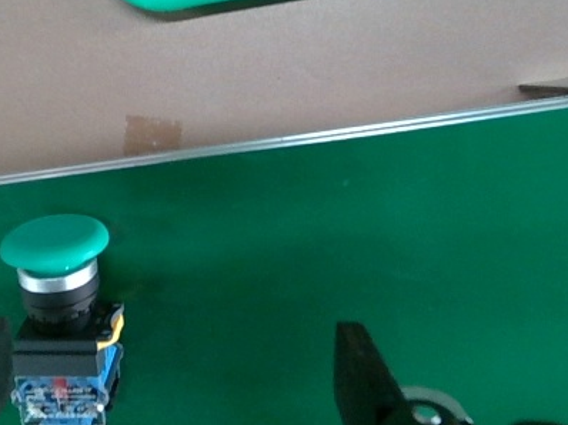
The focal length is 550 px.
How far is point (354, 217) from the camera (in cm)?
21.7
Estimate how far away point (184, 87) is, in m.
0.284
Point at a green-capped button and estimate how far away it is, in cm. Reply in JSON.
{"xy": [50, 246], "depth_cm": 20.3}
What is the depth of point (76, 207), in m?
0.222
